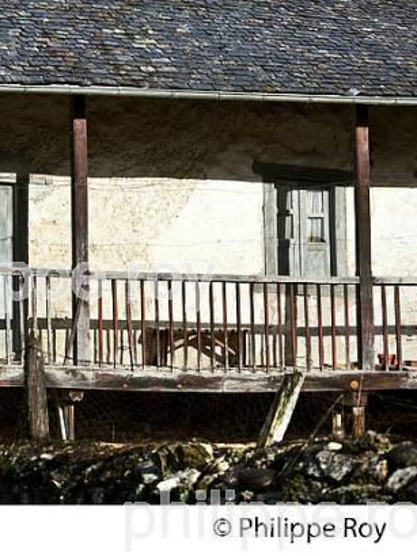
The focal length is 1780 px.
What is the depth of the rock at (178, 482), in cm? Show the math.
Edge pixels: (157, 483), (199, 476)
Real size ≈ 19.8 cm
Size in pixels = sqrt((199 - 157)^2 + (483 - 476)^2) = 43 px
Depth = focal length * real size / size in pixels = 1780 * 19.8 / 43 = 819.6 cm
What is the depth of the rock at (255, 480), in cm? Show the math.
Edge pixels: (236, 475), (275, 476)
Real size ≈ 17.8 cm
Size in pixels = sqrt((275 - 236)^2 + (476 - 475)^2) = 39 px
Depth = focal length * real size / size in pixels = 1780 * 17.8 / 39 = 812.4 cm
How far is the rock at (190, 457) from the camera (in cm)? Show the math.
Edge pixels: (171, 452), (213, 450)
Real size ≈ 19.9 cm
Size in pixels = sqrt((213 - 171)^2 + (452 - 450)^2) = 42 px
Depth = focal length * real size / size in pixels = 1780 * 19.9 / 42 = 843.4 cm
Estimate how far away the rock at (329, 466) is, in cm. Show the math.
Edge pixels: (309, 461), (351, 471)
Real size ≈ 18.8 cm
Size in pixels = sqrt((351 - 309)^2 + (471 - 461)^2) = 43 px
Depth = focal length * real size / size in pixels = 1780 * 18.8 / 43 = 778.2 cm
